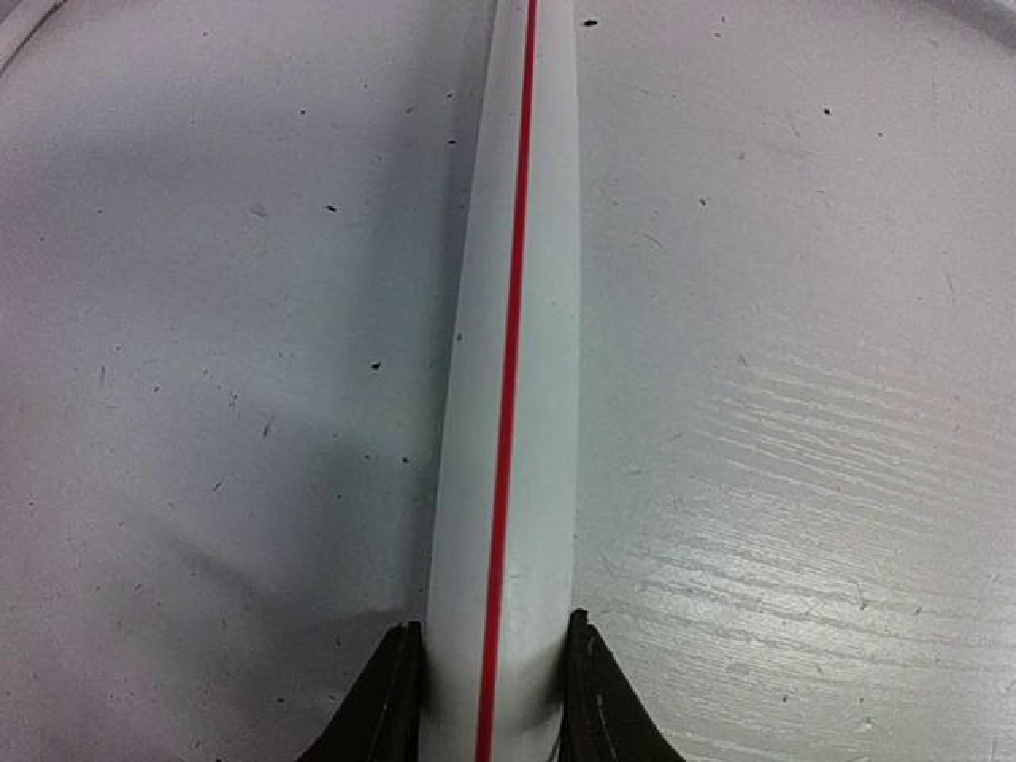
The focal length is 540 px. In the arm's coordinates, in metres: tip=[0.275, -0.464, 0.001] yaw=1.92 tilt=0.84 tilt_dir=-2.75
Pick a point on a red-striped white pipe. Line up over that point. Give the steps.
Red-striped white pipe: pixel (499, 607)
Where the gripper would land: (496, 644)
Offset right in the image: about 0.001 m
Offset up in the image: about 0.008 m
Image right, in the arm's axes = (cos(yaw), sin(yaw)) = (cos(1.92), sin(1.92)) = (-0.342, 0.940)
Image up, in the arm's axes = (-sin(yaw), cos(yaw)) = (-0.940, -0.342)
Move = offset right * image right + offset up * image up = 0.001 * (-0.342, 0.940) + 0.008 * (-0.940, -0.342) = (-0.008, -0.002) m
Goal = tip + move = (0.275, -0.464) + (-0.008, -0.002) = (0.267, -0.466) m
Length of the move = sqrt((-0.008)^2 + (-0.002)^2) = 0.008 m
Lined up before the move (within 0.02 m)? 0.008 < 0.02, so yes
